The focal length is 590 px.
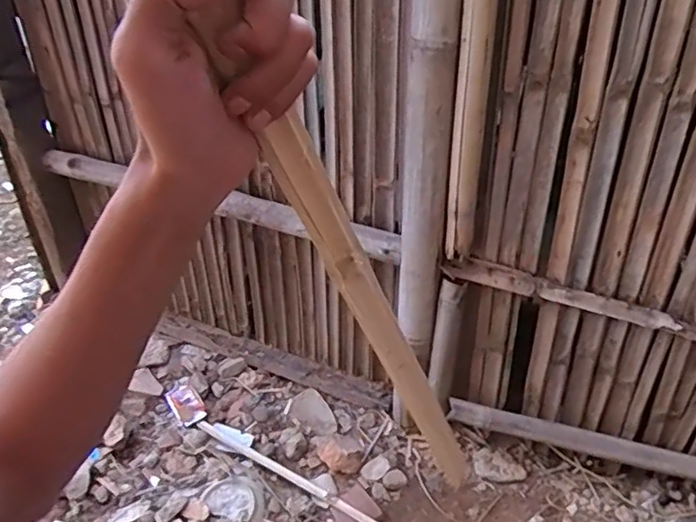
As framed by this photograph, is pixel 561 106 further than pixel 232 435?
No

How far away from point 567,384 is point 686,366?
0.218 metres

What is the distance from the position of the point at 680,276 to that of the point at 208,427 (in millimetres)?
1027

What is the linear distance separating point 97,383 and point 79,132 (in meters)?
1.413

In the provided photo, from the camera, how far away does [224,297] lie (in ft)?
5.167

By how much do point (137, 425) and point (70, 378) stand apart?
1.133 meters

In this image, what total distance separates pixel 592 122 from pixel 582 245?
225 millimetres

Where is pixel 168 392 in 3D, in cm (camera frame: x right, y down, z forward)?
(-44.4, 32.7, 146.3)

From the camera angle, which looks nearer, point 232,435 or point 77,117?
point 232,435

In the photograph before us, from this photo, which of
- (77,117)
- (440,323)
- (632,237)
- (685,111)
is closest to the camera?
(685,111)

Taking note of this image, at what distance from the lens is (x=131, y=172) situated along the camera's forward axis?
29.7 cm

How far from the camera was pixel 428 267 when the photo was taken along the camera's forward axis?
1.137 m

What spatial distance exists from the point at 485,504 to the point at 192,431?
0.667m

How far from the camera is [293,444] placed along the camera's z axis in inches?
52.51

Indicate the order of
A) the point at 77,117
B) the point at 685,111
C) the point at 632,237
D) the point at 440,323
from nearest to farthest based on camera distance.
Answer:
the point at 685,111 < the point at 632,237 < the point at 440,323 < the point at 77,117

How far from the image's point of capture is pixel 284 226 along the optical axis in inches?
49.19

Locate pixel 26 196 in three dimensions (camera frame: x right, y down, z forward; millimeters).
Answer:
(-853, -172, 1569)

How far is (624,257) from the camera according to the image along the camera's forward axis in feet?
3.364

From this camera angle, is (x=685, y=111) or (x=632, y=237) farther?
(x=632, y=237)

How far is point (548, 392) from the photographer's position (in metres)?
1.223

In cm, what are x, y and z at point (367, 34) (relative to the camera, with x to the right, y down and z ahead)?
(3.3, -39.3, 102.6)

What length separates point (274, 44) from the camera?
0.878ft

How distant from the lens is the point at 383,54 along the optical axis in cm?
104.0
